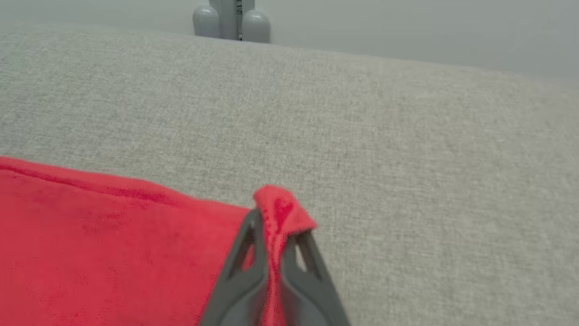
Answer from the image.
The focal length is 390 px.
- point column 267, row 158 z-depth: 18.4 cm
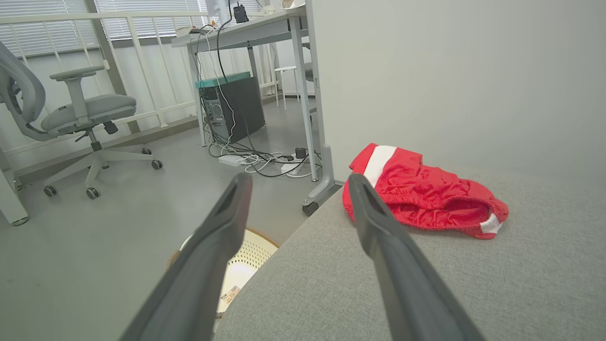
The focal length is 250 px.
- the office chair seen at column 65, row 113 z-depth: 144.8 cm
